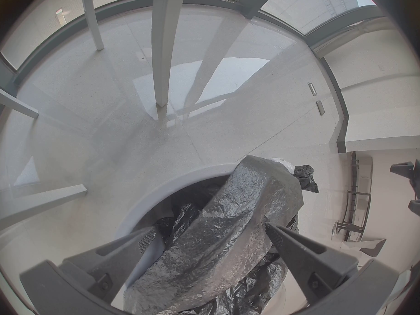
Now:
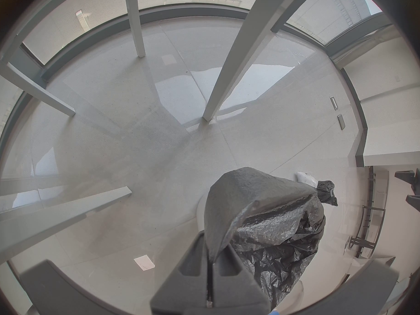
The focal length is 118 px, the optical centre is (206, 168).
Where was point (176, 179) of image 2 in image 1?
[131, 174]
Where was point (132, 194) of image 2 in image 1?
[88, 192]
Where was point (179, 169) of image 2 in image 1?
[134, 164]
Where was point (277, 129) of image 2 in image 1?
[247, 117]
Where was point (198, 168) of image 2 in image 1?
[155, 161]
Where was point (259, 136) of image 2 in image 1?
[225, 125]
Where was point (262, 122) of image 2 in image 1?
[229, 109]
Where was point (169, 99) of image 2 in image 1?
[126, 90]
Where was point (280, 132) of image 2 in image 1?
[251, 121]
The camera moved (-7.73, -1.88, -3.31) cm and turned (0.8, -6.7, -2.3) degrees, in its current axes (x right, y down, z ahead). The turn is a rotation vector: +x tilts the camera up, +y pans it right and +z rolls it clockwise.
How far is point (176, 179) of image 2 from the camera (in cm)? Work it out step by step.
Match in image 1: (131, 174)
Lens distortion: too large to triangulate
Depth by eye: about 33.7 cm
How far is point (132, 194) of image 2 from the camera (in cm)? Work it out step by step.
Match in image 1: (88, 192)
Lens distortion: too large to triangulate
Depth by eye: about 30.9 cm
